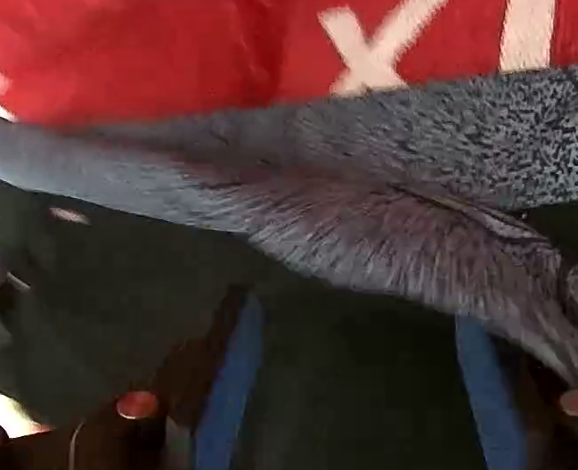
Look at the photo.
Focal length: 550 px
Identify whichever of the spot at (x=294, y=432) and the spot at (x=484, y=334) lies farther from the camera.
spot at (x=294, y=432)
does the spot at (x=191, y=375) sit further than 22 centimeters away from the lens
Write 1 for yes and 0 for no.
0
How far is the spot at (x=484, y=334) from the spot at (x=307, y=437)? [centimeters] Number only.
8.2
What's the camera depth reading for the spot at (x=42, y=449)? [centimeters] Number only.
8.2
What's the depth to the spot at (x=68, y=450)? [centimeters] Number only.
8.2
Determine the distance from the spot at (x=42, y=449) to the spot at (x=507, y=135). [centimeters] Number only.
12.7
For this image, determine the depth of the spot at (x=507, y=135). [centimeters] Number only.
13.2
distance from camera to the spot at (x=307, y=437)? [centimeters] Number only.
16.3
